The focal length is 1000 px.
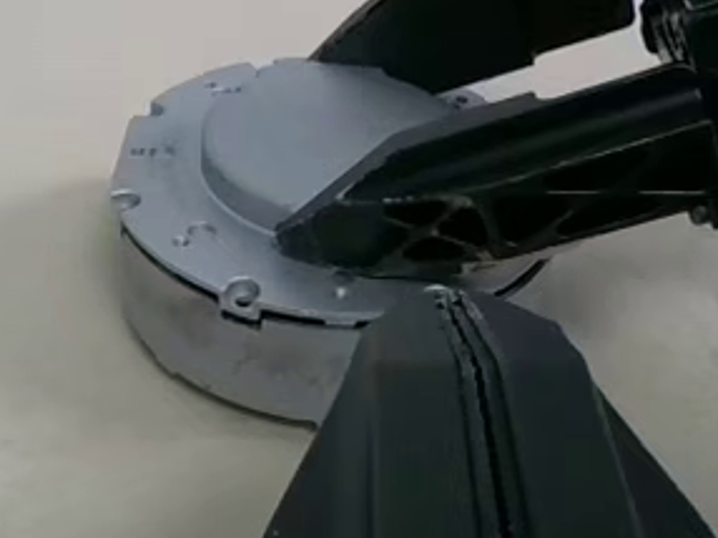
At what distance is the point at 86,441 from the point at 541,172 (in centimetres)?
10.6

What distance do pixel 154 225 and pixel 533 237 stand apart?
7.3cm

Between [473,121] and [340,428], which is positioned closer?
[340,428]

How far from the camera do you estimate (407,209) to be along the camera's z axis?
0.16m

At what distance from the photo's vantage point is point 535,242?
0.531 ft

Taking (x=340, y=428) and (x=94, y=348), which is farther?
(x=94, y=348)

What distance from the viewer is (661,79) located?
0.15 metres

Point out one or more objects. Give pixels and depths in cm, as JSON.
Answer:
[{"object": "lid", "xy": [252, 126], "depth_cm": 20.2}]

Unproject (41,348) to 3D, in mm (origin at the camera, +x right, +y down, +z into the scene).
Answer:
(-67, 17, 212)

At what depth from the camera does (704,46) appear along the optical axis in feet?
0.48

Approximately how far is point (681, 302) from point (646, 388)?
0.03 m

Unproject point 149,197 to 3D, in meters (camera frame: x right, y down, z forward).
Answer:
(-0.041, -0.014, 0.194)

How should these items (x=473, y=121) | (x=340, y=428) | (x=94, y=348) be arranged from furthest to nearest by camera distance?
(x=94, y=348) → (x=473, y=121) → (x=340, y=428)

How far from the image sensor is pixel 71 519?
185 mm

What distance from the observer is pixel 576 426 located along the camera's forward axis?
69 mm

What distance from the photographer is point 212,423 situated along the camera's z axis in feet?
0.68

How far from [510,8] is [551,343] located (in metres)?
0.15

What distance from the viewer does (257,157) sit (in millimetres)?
194
